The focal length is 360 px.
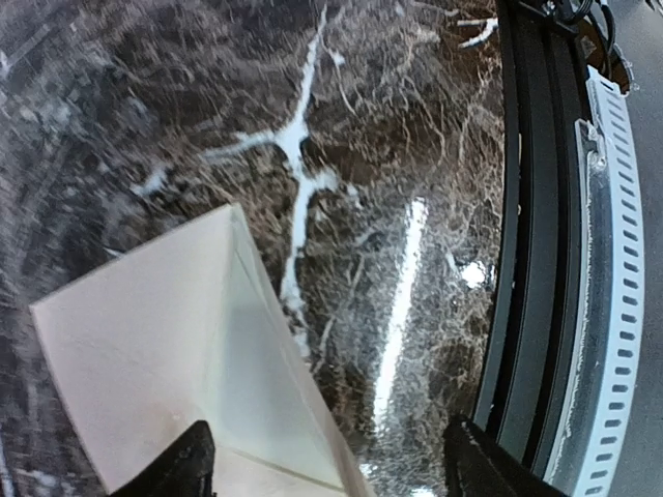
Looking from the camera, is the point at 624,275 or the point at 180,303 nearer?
the point at 180,303

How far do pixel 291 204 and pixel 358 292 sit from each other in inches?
1.88

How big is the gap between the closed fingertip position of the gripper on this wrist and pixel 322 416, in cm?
4.7

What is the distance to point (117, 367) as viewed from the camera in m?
0.13

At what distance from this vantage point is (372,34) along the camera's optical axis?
18.0 cm

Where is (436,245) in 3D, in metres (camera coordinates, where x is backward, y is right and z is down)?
(-0.157, 0.052, -0.002)

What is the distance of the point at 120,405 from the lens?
12.7 cm

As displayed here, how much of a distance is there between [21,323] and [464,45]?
29.6 centimetres

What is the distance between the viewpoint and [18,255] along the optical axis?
134mm

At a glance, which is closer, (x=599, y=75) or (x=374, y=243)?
(x=374, y=243)

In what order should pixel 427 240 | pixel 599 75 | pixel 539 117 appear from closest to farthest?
1. pixel 427 240
2. pixel 539 117
3. pixel 599 75

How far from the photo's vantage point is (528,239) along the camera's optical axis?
0.16 m

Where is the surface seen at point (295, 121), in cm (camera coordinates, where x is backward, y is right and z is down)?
(-16.3, -1.3, -6.1)

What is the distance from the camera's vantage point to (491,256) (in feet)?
0.52

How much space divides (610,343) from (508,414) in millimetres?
83

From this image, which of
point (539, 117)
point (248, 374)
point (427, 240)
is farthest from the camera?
point (539, 117)

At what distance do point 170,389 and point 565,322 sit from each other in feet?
0.64

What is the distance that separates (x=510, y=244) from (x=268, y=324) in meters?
0.12

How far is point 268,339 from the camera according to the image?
14.1 centimetres

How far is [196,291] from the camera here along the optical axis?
14.2 centimetres

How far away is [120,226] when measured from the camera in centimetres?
14.4

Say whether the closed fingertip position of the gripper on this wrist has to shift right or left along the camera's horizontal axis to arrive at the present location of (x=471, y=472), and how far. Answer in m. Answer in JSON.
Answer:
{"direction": "right", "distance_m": 0.035}

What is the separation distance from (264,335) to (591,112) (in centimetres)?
25.9

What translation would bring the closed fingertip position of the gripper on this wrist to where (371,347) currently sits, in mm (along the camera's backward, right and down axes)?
(-53, 18, -13)

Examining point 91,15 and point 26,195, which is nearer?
point 26,195

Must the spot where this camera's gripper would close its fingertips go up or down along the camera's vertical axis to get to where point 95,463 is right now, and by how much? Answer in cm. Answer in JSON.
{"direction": "down", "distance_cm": 4.4}

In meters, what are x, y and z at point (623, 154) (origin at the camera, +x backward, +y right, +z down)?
(-0.185, 0.215, -0.068)
